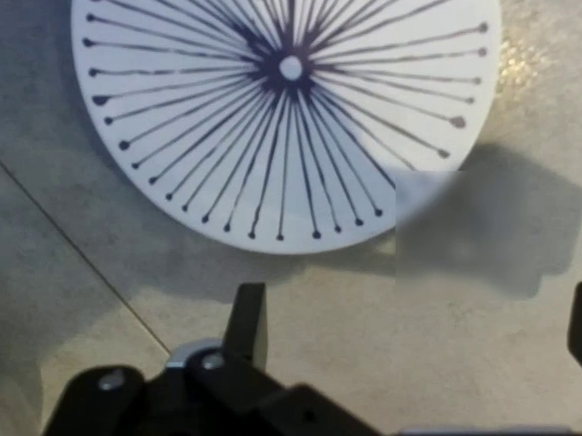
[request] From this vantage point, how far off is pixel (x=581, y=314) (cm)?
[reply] 15.1 centimetres.
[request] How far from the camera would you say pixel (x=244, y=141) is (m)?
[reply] 0.148 metres.
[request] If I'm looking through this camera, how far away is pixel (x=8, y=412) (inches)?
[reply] 7.4 inches.
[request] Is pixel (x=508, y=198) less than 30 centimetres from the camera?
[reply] Yes.
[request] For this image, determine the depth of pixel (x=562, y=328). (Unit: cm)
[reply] 18.3 centimetres.
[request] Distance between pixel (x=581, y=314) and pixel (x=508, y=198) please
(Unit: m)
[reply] 0.038 metres.
